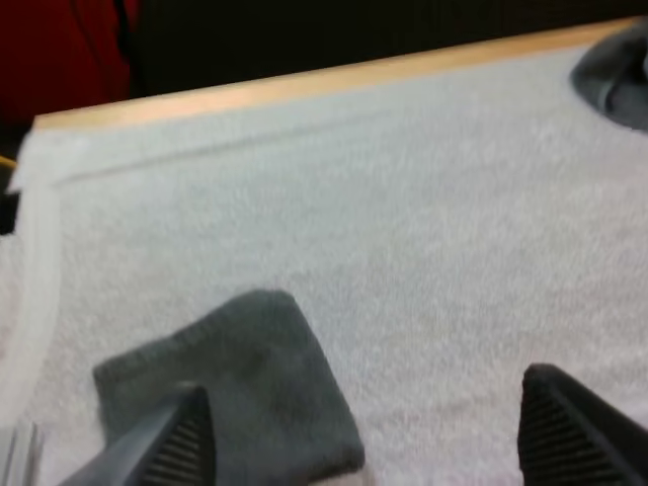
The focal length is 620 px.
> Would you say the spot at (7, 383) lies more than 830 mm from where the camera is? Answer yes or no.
No.
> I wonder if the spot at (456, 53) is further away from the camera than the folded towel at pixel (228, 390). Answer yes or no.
Yes.
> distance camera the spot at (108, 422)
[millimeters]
347 mm.
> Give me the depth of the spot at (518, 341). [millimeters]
367 mm.
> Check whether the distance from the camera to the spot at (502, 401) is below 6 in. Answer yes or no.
No.
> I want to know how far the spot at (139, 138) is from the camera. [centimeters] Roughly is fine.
51 cm.
